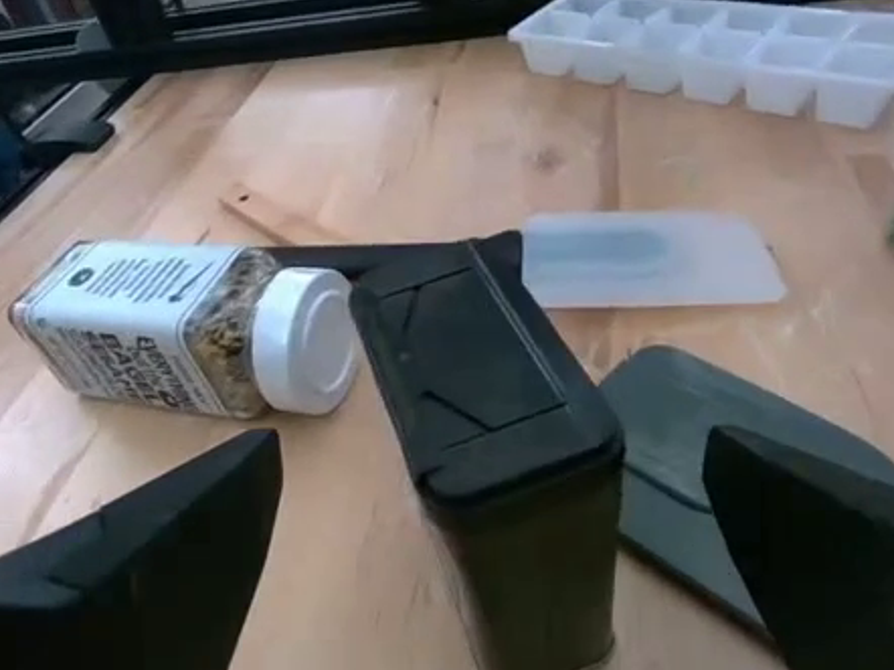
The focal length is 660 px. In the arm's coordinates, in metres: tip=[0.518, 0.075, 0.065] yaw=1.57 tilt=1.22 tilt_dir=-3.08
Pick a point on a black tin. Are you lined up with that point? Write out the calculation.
Black tin: at (488, 468)
Going straight down, the gripper lands at: (499, 470)
Offset right in the picture ≈ -0.001 m
Offset up in the picture ≈ -0.009 m
Picture right, in the arm's axes = (cos(yaw), sin(yaw)) = (cos(1.57), sin(1.57)) = (0.001, 1.000)
Picture up, in the arm's axes = (-sin(yaw), cos(yaw)) = (-1.000, 0.001)
Move = offset right × picture right + offset up × picture up = -0.001 × (0.001, 1.000) + (-0.009) × (-1.000, 0.001) = (0.009, -0.001) m
Goal = tip + move = (0.518, 0.075) + (0.009, -0.001) = (0.527, 0.074) m
Length of the move = √(0.009² + (-0.001)²) = 0.009 m
Lined up (within 0.02 m)? 0.009 < 0.02, so yes
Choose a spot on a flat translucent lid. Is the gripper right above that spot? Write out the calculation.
Flat translucent lid: at (650, 264)
Going straight down, the gripper lands at: (499, 470)
Offset right in the picture ≈ 0.056 m
Offset up in the picture ≈ 0.122 m
Picture right, in the arm's axes = (cos(yaw), sin(yaw)) = (cos(1.57), sin(1.57)) = (0.001, 1.000)
Picture up, in the arm's axes = (-sin(yaw), cos(yaw)) = (-1.000, 0.001)
Move = offset right × picture right + offset up × picture up = 0.056 × (0.001, 1.000) + 0.122 × (-1.000, 0.001) = (-0.122, 0.056) m
Goal = tip + move = (0.518, 0.075) + (-0.122, 0.056) = (0.396, 0.131) m
Length of the move = √((-0.122)² + 0.056²) = 0.134 m
Lined up (within 0.02 m)? 0.134 ≥ 0.02, so no
